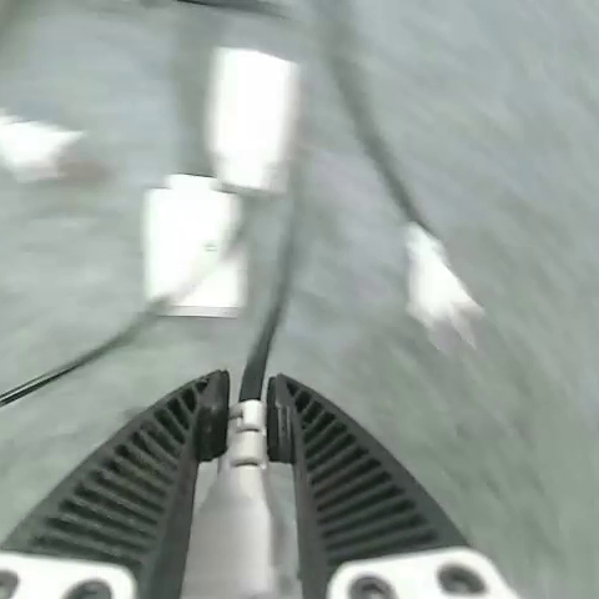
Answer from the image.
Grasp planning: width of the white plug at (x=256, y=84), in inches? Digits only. 1.6
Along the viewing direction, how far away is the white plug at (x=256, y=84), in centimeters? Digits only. 25.9
